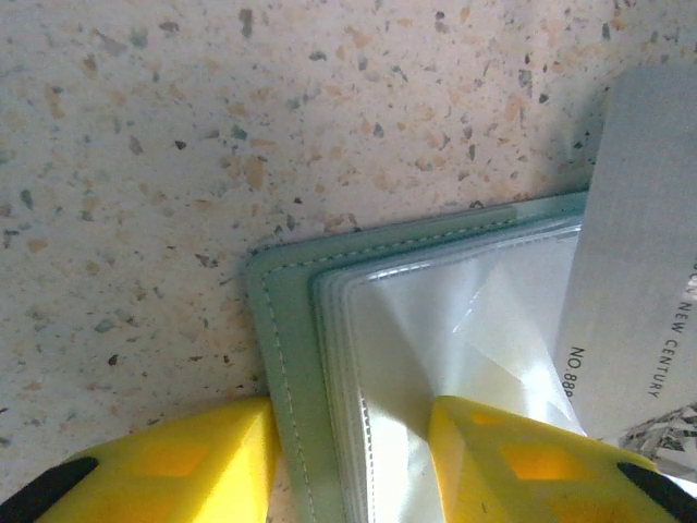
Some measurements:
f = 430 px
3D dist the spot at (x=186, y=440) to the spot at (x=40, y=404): 32 mm.
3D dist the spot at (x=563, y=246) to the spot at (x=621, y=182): 16 mm.
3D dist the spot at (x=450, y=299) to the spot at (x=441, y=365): 15 mm.
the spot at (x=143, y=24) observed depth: 66 mm.
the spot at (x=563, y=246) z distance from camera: 89 mm.
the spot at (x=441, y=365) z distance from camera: 89 mm.
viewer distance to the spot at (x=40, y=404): 78 mm.
